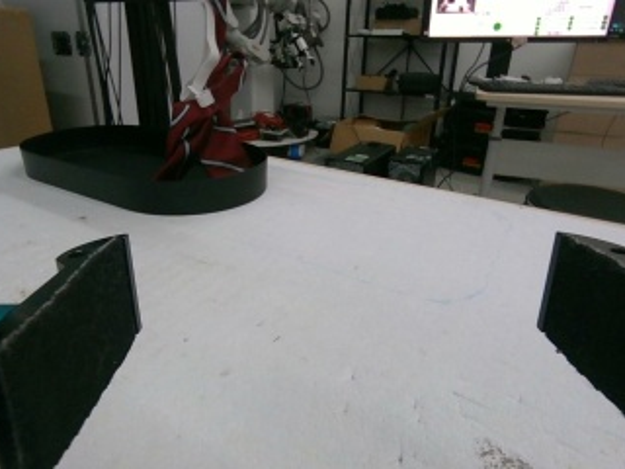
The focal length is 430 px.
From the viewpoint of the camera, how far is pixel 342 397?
17.6 centimetres

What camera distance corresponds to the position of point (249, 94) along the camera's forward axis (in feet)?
9.93

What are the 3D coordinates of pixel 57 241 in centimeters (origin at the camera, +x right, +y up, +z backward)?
(-18.4, -0.5, -29.7)

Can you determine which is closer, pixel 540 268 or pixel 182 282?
pixel 182 282

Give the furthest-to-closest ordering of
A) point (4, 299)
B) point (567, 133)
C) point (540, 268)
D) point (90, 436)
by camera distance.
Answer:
point (567, 133) → point (540, 268) → point (4, 299) → point (90, 436)

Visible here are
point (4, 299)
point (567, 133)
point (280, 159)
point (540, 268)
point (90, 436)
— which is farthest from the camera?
point (567, 133)

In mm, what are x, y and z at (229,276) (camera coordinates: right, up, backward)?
(-52, -26, -262)

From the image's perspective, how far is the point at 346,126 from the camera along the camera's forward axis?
2733mm

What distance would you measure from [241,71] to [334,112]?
314.4 centimetres

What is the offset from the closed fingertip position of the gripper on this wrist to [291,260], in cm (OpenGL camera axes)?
(-1.7, -1.1, -17.1)

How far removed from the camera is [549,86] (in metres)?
1.36

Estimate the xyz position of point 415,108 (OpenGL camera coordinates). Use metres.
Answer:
(0.749, 0.927, -3.151)

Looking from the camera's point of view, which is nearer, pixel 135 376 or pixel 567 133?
pixel 135 376

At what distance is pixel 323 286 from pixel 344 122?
269.9 cm

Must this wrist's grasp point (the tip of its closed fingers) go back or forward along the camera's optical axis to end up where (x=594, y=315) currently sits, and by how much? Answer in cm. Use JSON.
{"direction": "back", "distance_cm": 2.7}

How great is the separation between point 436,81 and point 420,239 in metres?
2.77

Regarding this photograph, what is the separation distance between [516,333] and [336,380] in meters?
0.10

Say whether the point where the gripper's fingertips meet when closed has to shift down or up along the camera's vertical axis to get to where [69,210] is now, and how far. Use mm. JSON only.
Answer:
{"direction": "up", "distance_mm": 27}

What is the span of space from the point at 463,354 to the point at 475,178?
2754 mm

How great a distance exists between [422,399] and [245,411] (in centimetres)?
7.3

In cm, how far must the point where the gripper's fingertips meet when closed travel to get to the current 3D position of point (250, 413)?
8.8

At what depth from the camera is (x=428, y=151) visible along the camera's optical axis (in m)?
1.93

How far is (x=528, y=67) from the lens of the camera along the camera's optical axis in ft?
8.95

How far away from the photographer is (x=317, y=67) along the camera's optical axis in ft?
10.83

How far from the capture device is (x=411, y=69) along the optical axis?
3.13 meters

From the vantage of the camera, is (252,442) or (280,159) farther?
(280,159)

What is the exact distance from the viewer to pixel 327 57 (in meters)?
3.25
